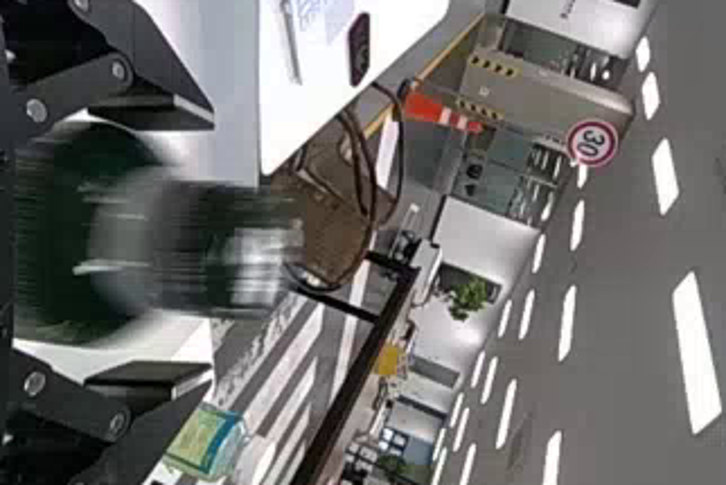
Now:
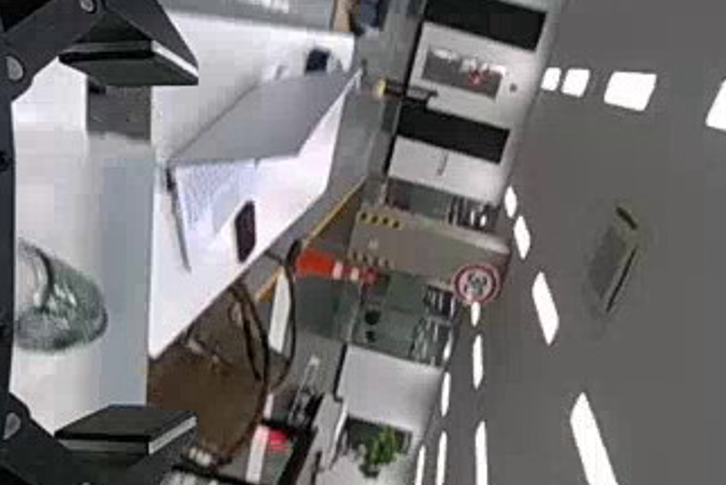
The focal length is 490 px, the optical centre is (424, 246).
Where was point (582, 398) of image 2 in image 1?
[691, 276]
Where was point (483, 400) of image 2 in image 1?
[577, 265]
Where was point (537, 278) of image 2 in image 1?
[660, 144]
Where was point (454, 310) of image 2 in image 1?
[559, 171]
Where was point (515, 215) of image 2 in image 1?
[646, 70]
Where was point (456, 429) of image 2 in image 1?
[545, 289]
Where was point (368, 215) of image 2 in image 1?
[481, 59]
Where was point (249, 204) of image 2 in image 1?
[364, 15]
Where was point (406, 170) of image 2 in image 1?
[528, 10]
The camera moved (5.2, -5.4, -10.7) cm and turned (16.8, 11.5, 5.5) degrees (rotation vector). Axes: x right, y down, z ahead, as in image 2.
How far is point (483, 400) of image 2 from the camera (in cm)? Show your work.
Same point in image 1: (577, 265)
Lens distortion: small
Without the rotation = (577, 265) rotated by (-16.8, -11.5, -5.5) degrees = (487, 400)
Disparity in x = 487 - 483 = 4 px, too small to triangulate
Depth by eye: about 700.2 cm
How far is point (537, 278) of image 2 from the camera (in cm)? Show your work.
Same point in image 1: (660, 144)
Lens distortion: small
Without the rotation = (660, 144) rotated by (-16.8, -11.5, -5.5) degrees = (541, 276)
Disparity in x = 541 - 537 = 4 px, too small to triangulate
Depth by eye: about 605.8 cm
